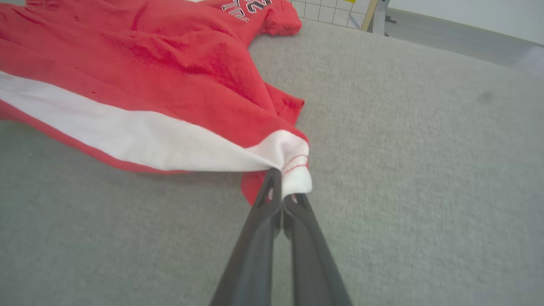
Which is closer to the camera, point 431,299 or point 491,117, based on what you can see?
point 431,299

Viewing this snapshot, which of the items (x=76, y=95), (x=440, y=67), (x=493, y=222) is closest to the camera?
(x=493, y=222)

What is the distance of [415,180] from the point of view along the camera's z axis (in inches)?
6.77

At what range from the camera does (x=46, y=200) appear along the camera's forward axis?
167mm

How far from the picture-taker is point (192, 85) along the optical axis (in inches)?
7.79

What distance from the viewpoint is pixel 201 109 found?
0.186m

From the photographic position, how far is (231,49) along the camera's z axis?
20.7 centimetres

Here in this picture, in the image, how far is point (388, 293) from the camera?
0.138 meters

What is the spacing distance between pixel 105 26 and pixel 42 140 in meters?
0.143

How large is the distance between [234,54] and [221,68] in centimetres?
1.8

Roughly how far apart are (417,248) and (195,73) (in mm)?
231

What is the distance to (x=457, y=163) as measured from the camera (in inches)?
7.06

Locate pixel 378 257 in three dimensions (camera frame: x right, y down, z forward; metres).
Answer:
(0.072, 0.071, 0.147)

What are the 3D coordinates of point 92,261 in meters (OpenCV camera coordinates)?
(-0.124, 0.075, 0.150)

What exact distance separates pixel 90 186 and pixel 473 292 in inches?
11.18

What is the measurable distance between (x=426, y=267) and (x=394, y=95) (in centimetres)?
15.2

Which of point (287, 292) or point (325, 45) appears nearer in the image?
point (287, 292)

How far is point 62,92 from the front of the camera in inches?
7.43

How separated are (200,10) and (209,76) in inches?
3.80

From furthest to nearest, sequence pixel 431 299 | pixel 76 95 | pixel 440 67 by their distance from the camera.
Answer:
pixel 440 67, pixel 76 95, pixel 431 299

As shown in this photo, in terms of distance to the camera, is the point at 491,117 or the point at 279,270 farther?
the point at 491,117

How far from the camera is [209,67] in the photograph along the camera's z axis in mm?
206

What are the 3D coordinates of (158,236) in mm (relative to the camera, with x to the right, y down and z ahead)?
(-80, 59, 155)
